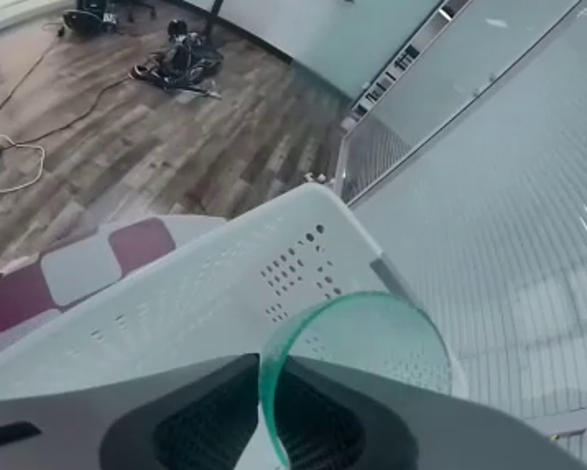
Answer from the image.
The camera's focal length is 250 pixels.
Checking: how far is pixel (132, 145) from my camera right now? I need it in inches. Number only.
46.7
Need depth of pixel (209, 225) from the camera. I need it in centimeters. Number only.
39.0
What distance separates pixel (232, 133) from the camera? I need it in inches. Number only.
64.3
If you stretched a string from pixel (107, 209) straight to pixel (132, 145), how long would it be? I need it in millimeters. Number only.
443
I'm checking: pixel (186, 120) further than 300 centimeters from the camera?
No
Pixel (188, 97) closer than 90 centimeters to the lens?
No
